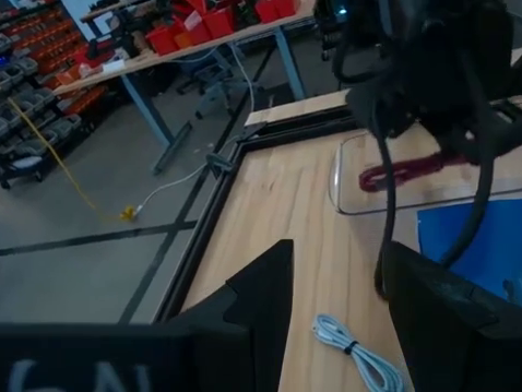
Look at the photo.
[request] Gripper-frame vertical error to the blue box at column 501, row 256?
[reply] 3.4 centimetres down
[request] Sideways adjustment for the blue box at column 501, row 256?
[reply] 8.7 centimetres to the right
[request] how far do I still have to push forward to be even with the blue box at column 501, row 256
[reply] 6.4 centimetres
